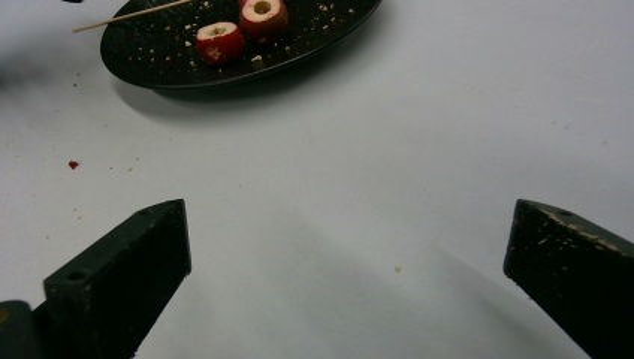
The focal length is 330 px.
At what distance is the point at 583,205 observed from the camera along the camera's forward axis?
0.405ft

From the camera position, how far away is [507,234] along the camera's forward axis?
12.2 centimetres

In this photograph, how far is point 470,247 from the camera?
121mm

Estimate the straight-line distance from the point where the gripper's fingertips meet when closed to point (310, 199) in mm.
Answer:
36

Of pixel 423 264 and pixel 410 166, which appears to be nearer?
pixel 423 264

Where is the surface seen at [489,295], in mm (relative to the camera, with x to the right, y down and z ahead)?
(59, 40, 110)

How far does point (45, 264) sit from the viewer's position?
0.149 m

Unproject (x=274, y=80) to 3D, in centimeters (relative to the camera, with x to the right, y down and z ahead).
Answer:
(-2.7, -6.3, 20.7)

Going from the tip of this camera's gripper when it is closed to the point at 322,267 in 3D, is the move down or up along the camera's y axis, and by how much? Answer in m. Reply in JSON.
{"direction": "down", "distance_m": 0.028}

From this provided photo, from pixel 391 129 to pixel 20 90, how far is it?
11.44 inches

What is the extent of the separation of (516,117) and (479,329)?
0.338 ft

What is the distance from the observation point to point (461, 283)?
0.374 ft

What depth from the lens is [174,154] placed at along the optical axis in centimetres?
18.0

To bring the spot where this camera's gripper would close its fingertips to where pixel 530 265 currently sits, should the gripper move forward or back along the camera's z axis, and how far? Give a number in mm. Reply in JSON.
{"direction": "back", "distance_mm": 32}

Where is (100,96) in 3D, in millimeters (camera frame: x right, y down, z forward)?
(-154, -59, 230)

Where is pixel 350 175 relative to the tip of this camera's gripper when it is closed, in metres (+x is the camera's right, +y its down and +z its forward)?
(0.007, -0.008, 0.039)

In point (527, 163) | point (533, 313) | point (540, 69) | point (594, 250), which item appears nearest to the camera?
point (594, 250)

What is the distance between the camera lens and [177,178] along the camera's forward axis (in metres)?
0.169

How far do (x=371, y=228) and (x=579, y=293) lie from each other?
0.073 meters

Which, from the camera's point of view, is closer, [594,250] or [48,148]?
[594,250]

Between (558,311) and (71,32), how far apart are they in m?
0.411

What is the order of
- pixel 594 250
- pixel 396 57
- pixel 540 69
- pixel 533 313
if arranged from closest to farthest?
pixel 594 250 < pixel 533 313 < pixel 540 69 < pixel 396 57

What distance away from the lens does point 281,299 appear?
121 mm

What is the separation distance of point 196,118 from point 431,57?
146 mm

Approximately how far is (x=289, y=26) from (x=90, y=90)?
154mm

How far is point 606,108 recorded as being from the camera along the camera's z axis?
0.489 feet

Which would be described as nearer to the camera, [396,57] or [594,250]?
[594,250]
